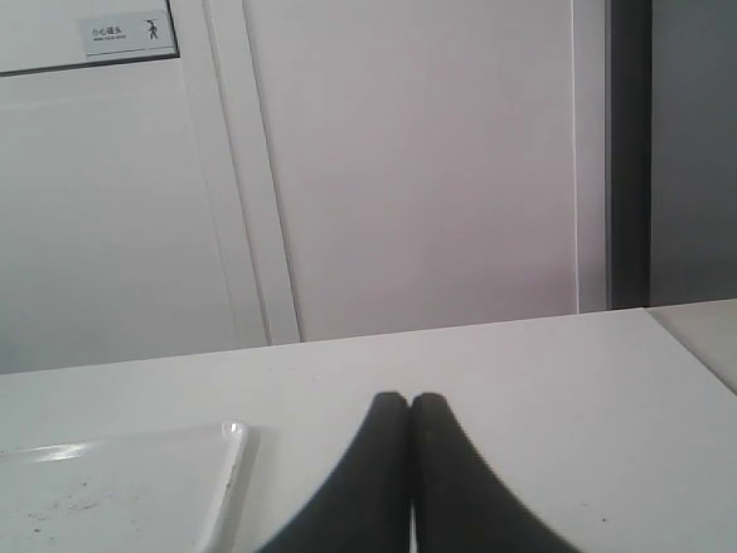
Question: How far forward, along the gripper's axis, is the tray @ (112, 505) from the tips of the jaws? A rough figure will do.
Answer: About 28 centimetres.

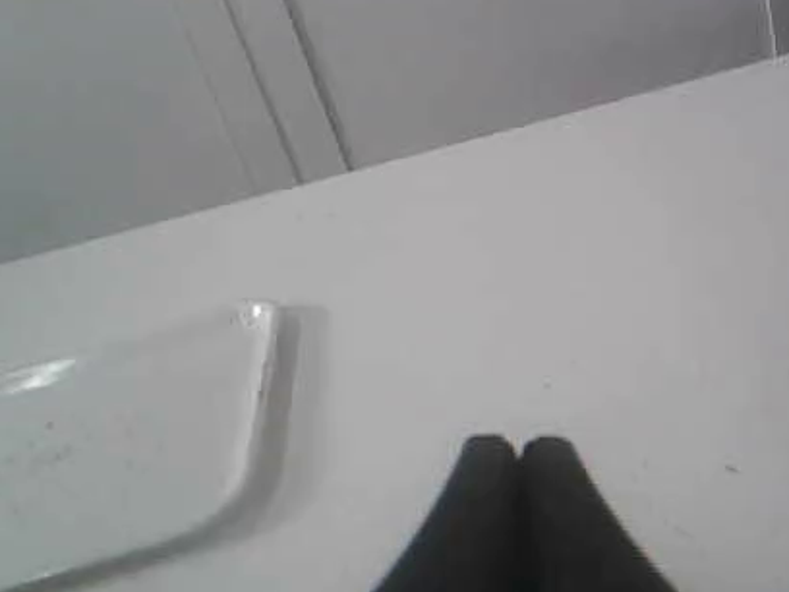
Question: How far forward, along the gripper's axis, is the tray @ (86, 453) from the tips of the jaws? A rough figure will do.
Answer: About 31 centimetres.

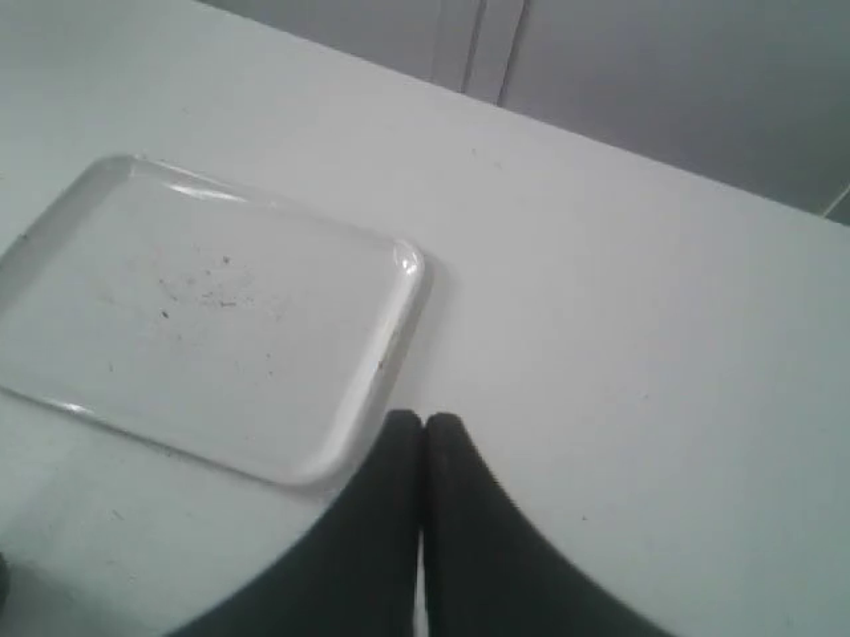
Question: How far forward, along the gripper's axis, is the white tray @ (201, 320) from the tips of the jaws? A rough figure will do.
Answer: About 28 centimetres.

